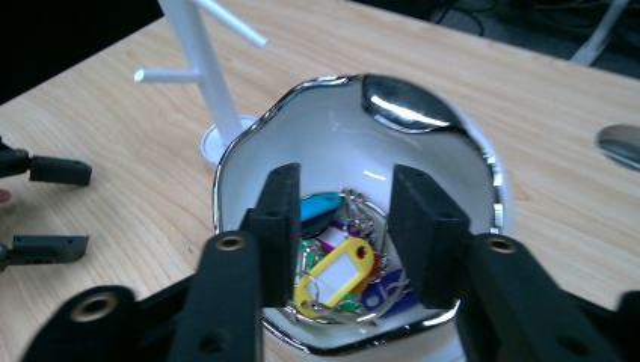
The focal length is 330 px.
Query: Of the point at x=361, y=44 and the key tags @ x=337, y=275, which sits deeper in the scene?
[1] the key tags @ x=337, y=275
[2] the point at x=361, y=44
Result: 2
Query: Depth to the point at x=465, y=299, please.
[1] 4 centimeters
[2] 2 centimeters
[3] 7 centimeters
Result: 3
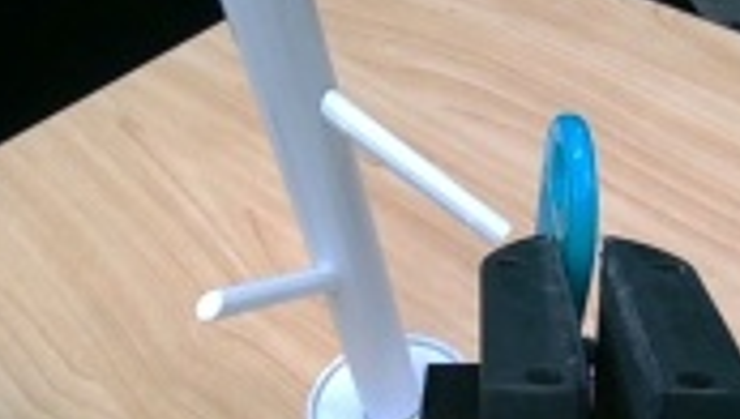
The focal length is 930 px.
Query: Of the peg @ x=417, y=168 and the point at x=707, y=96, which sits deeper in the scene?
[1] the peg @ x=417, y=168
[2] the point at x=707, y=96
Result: 2
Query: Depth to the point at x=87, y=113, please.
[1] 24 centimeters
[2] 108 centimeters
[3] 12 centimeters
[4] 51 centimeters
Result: 4
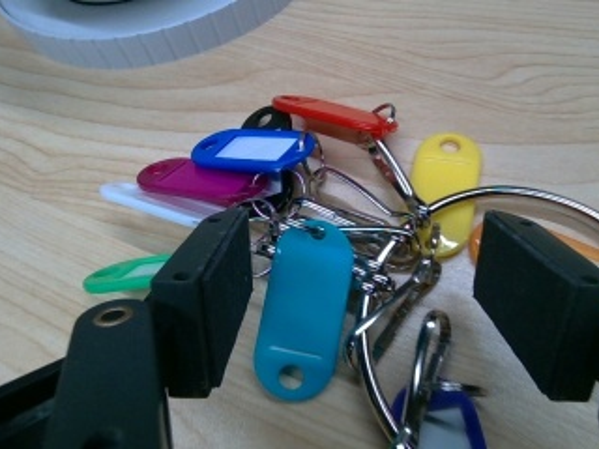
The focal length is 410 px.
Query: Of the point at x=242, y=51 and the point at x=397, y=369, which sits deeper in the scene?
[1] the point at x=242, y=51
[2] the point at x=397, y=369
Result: 1
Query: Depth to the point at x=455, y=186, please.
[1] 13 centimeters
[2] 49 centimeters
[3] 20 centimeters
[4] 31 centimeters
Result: 1
